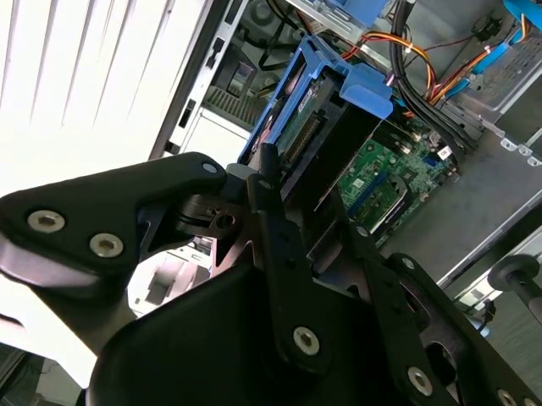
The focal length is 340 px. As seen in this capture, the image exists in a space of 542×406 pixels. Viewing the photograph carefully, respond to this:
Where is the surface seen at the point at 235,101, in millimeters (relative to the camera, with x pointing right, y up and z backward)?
(-36, 103, -346)

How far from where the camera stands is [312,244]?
5.31 inches

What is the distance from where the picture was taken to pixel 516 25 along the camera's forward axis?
1.050ft

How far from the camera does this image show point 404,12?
0.291m

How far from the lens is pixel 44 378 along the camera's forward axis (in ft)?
6.791

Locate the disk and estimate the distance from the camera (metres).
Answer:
(315,136), 0.132 metres

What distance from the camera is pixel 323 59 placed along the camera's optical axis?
0.445ft

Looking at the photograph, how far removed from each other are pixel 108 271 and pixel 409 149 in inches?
17.10

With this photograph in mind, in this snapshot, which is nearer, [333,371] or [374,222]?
[333,371]

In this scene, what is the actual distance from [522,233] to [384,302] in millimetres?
328

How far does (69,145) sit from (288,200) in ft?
1.512

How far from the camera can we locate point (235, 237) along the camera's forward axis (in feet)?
0.373

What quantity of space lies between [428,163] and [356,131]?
0.377 m

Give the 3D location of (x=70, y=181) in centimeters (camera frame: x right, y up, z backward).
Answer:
(-4.7, 0.5, -7.8)

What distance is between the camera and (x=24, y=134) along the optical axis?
0.474 m

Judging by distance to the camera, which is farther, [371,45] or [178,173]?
[371,45]

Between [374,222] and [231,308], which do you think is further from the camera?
[374,222]

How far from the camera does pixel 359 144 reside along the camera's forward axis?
13.0 centimetres
